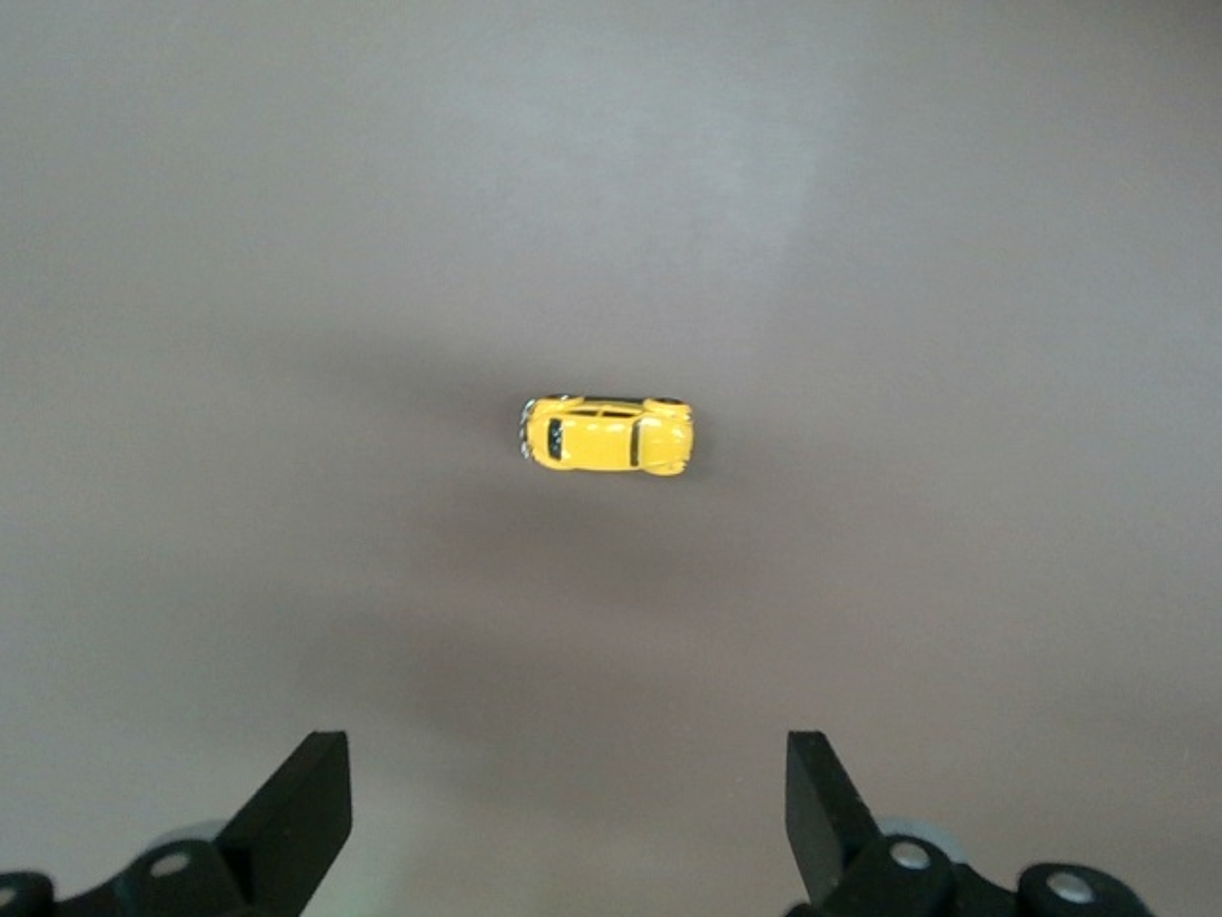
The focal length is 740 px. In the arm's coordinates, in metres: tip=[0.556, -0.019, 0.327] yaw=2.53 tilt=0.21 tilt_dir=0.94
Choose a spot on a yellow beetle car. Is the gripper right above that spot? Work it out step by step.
Yellow beetle car: at (569, 430)
Spot straight below the gripper: (601, 422)
Offset right in the image ≈ -0.020 m
Offset up in the image ≈ -0.005 m
Image right, in the arm's axes = (cos(yaw), sin(yaw)) = (cos(2.53), sin(2.53)) = (-0.819, 0.574)
Image up, in the arm's axes = (-sin(yaw), cos(yaw)) = (-0.574, -0.819)
Move = offset right · image right + offset up · image up = -0.020 · (-0.819, 0.574) + (-0.005) · (-0.574, -0.819) = (0.019, -0.007) m
Target = tip + move = (0.556, -0.019) + (0.019, -0.007) = (0.575, -0.026) m
Distance to move = √(0.019² + (-0.007)²) = 0.02025 m
Lined up (within 0.02 m)? 0.02025 ≥ 0.02, so no
